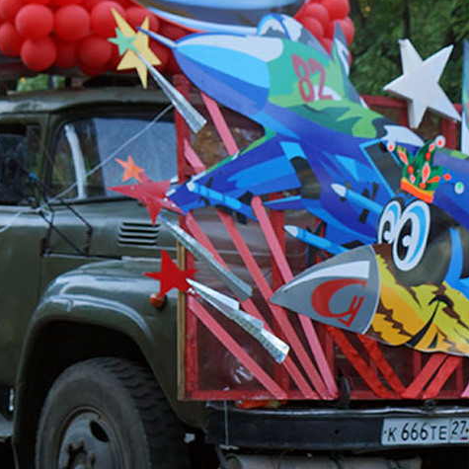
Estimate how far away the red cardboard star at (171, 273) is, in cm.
589.8
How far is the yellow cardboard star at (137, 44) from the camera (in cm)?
614.5
